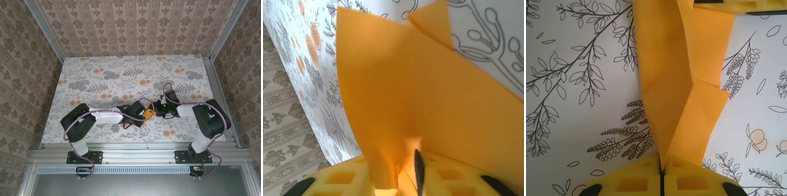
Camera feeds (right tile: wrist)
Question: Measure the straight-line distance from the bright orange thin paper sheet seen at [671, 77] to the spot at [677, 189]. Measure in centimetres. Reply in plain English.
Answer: Approximately 5.3 cm.

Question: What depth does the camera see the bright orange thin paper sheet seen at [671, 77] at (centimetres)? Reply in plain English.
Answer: Roughly 9.4 cm from the viewpoint.

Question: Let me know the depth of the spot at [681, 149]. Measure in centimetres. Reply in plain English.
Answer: 9.7 cm or so.

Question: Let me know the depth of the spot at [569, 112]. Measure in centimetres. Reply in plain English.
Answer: 8.7 cm from the camera.

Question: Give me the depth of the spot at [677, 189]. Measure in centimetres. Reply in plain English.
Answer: About 6.0 cm.

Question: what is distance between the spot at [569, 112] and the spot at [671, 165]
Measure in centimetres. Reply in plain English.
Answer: 5.3 cm

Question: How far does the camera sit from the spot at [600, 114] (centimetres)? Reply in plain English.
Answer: Estimated at 9.0 cm.

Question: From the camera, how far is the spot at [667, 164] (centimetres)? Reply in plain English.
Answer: It's about 7.9 cm away.

